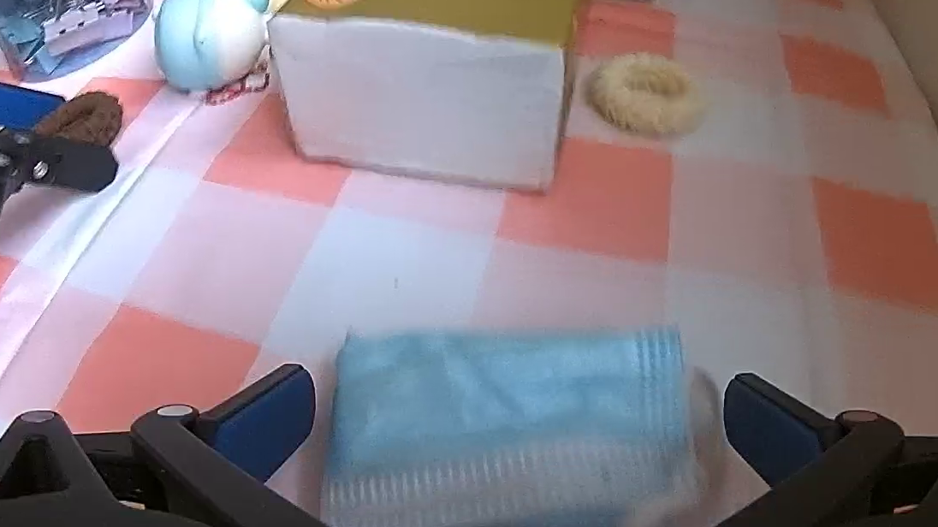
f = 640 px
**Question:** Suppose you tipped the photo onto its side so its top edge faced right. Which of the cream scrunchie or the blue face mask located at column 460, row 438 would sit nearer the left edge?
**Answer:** The blue face mask

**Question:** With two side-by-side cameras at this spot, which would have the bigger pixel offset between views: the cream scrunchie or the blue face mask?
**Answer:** The blue face mask

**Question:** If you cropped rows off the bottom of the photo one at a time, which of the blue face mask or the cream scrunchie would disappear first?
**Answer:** The blue face mask

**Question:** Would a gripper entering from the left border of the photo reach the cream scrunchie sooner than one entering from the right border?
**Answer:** No

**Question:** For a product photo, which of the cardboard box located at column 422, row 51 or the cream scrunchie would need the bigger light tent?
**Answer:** The cardboard box

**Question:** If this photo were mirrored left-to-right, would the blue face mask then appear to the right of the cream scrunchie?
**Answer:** Yes

